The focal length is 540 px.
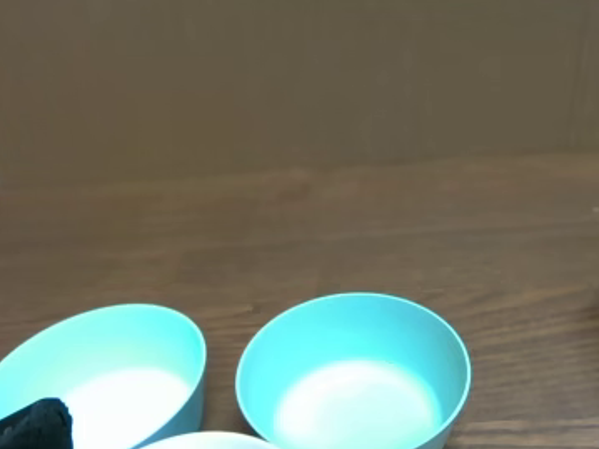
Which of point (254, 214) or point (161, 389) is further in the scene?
point (254, 214)

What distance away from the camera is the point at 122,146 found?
626 millimetres

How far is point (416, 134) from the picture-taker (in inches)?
23.22

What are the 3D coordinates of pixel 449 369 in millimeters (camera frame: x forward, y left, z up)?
(283, -81, -78)

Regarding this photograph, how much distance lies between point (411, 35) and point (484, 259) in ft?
0.815

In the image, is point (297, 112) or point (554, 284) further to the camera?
point (297, 112)

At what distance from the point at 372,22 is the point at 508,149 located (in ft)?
0.671

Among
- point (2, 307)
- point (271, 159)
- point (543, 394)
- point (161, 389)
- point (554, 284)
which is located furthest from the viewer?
point (271, 159)

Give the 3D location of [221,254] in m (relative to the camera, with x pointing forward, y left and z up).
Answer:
(0.480, 0.067, -0.026)

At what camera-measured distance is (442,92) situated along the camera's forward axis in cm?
56.5

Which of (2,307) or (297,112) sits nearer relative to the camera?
(2,307)

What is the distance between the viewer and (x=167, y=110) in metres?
0.601

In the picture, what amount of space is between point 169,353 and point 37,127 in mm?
399

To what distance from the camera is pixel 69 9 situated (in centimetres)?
55.7

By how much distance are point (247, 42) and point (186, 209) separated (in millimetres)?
180

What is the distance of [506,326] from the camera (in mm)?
354

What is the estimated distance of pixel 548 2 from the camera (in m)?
0.511

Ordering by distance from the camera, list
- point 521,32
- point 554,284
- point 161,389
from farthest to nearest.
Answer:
point 521,32
point 554,284
point 161,389

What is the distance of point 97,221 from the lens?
0.565m

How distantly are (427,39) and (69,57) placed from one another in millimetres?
369

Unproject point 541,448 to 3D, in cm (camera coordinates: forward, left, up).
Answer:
(26.9, -12.6, -11.7)

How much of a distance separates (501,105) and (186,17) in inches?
13.25

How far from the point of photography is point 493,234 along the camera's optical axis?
0.454 metres
